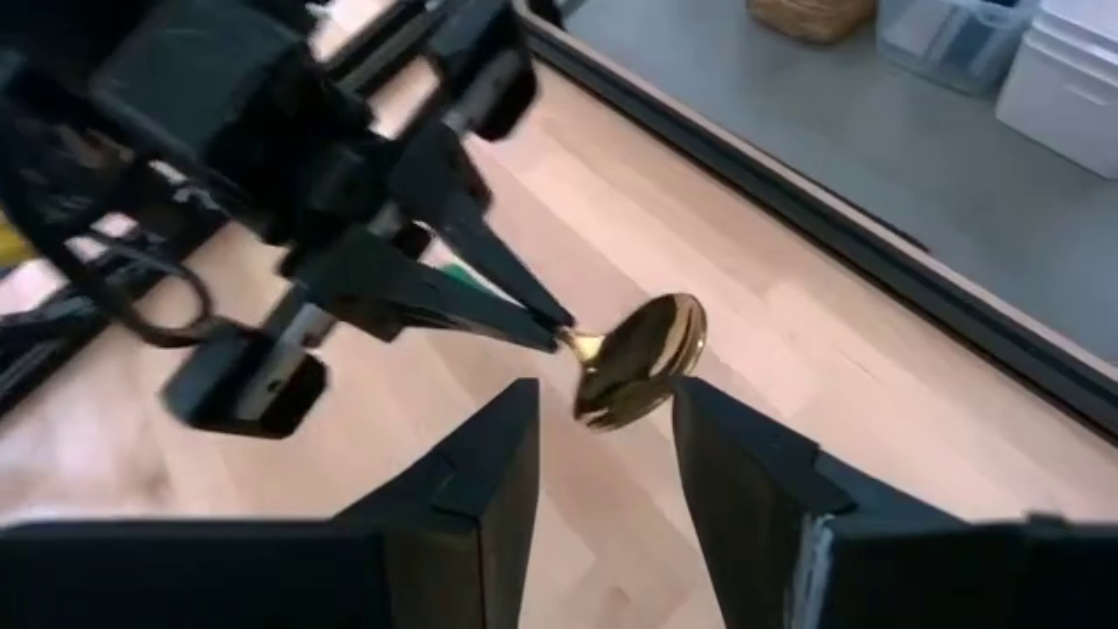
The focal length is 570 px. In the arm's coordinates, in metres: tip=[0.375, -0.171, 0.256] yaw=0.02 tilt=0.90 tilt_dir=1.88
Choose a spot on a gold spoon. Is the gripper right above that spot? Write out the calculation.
Gold spoon: pixel (634, 359)
Where the gripper would land: (729, 546)
Offset right in the image ≈ -0.001 m
Offset up in the image ≈ 0.025 m
Image right, in the arm's axes = (cos(yaw), sin(yaw)) = (cos(0.02), sin(0.02)) = (1.000, 0.020)
Image up, in the arm's axes = (-sin(yaw), cos(yaw)) = (-0.020, 1.000)
Move = offset right · image right + offset up · image up = -0.001 · (1.000, 0.020) + 0.025 · (-0.020, 1.000) = (-0.002, 0.025) m
Target = tip + move = (0.375, -0.171) + (-0.002, 0.025) = (0.373, -0.146) m
Length of the move = √((-0.002)² + 0.025²) = 0.025 m
Lined up (within 0.02 m)? 0.025 ≥ 0.02, so no
